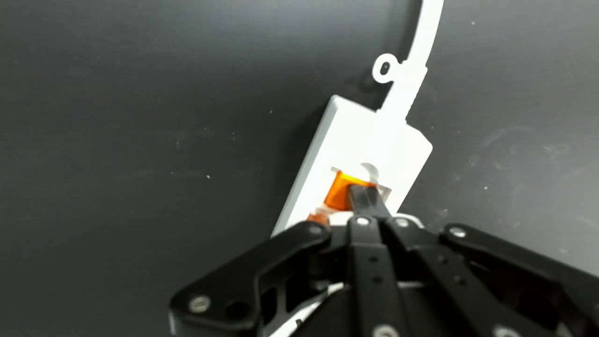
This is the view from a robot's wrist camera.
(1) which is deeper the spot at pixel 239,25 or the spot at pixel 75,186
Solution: the spot at pixel 75,186
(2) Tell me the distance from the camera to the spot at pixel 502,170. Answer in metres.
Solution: ~0.210 metres
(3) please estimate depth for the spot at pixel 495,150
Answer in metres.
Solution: ~0.205 metres
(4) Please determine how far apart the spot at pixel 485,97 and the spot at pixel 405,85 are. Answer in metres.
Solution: ~0.052 metres
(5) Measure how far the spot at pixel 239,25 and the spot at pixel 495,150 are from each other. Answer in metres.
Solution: ~0.164 metres
